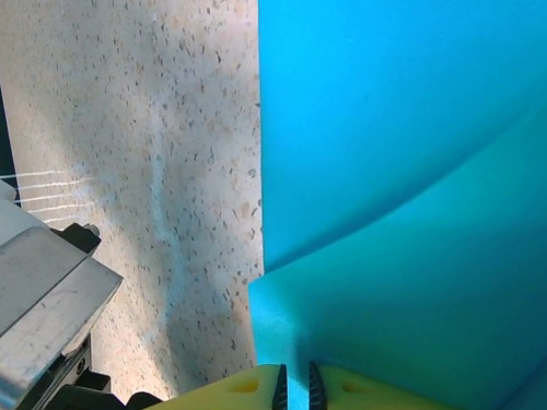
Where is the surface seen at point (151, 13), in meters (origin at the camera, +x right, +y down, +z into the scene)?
(-0.039, -0.062, 0.143)

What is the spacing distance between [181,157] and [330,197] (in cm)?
7.4

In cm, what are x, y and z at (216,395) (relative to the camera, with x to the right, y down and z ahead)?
(-1.0, 3.3, 7.3)

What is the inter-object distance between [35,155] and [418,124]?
0.410 m

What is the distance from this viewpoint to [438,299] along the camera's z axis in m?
0.064

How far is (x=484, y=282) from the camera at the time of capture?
0.192ft

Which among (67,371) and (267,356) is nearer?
(267,356)

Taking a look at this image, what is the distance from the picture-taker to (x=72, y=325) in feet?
0.270

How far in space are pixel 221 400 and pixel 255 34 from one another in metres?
0.077

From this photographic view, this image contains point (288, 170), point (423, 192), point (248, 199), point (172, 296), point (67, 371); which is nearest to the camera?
point (423, 192)

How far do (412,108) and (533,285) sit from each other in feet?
0.099

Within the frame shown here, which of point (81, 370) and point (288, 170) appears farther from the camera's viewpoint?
point (81, 370)

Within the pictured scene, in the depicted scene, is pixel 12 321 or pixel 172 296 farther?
pixel 172 296

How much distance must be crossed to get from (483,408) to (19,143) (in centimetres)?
52.4

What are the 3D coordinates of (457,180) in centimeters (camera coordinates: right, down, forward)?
(2.6, -0.3, 5.9)

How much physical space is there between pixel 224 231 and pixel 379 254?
0.208ft

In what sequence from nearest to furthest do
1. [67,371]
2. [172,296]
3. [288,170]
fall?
1. [288,170]
2. [67,371]
3. [172,296]

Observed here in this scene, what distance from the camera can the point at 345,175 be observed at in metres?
0.078

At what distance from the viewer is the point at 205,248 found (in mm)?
139

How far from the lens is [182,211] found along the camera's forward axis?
149mm

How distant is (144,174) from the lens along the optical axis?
0.173m

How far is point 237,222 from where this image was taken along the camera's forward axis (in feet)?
0.390

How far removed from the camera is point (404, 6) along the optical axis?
0.063 meters
